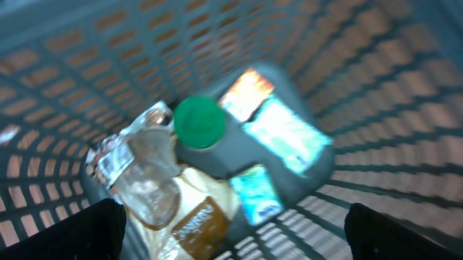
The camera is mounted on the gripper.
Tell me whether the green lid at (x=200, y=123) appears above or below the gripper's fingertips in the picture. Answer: Above
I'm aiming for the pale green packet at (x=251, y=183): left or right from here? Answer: Right
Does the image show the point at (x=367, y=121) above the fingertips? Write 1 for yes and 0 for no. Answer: 1
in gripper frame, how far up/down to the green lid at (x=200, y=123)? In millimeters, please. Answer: Down: 49 mm
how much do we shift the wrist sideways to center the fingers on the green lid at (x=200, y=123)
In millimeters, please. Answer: Left: 40 mm
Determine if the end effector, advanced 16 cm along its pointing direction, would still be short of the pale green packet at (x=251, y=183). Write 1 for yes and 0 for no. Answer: 1
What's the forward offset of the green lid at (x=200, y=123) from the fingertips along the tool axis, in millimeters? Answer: 199 mm
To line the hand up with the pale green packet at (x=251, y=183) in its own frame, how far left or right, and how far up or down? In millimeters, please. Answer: Right: 27 mm / down: 144 mm
